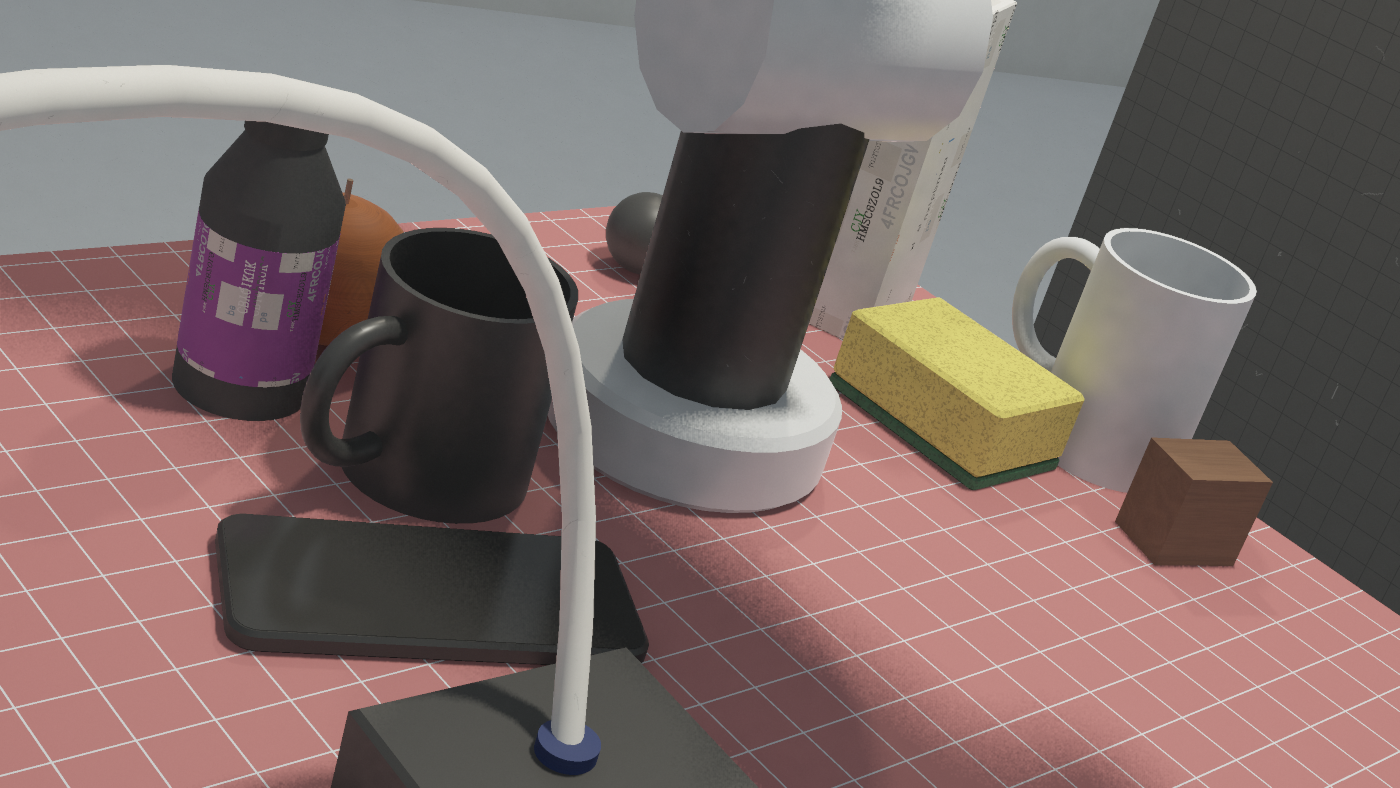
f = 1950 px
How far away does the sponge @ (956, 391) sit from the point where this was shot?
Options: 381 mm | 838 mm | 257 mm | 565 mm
838 mm
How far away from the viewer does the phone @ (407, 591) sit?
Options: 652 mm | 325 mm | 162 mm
652 mm
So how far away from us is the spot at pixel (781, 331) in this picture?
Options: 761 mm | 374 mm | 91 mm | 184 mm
761 mm
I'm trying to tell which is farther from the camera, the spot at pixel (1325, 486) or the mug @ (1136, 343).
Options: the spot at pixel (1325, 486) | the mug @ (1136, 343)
the spot at pixel (1325, 486)
